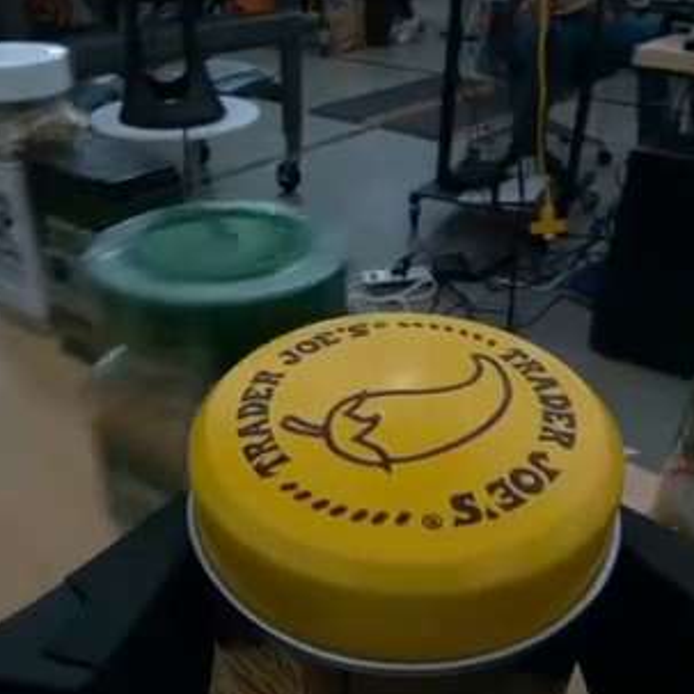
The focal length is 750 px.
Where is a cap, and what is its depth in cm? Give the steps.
Position in the image: (406, 445)
Edges: (193, 489), (619, 489)
Apparent span = 619 - 193 = 426 px
True span ≈ 4.3 cm
Distance from the camera = focal length · true span / apparent span = 750 · 4.3 / 426 = 7.6 cm
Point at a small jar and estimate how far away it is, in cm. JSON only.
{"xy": [216, 273], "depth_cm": 11.7}
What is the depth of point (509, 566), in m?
0.067
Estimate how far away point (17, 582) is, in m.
0.192
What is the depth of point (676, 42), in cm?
187.8
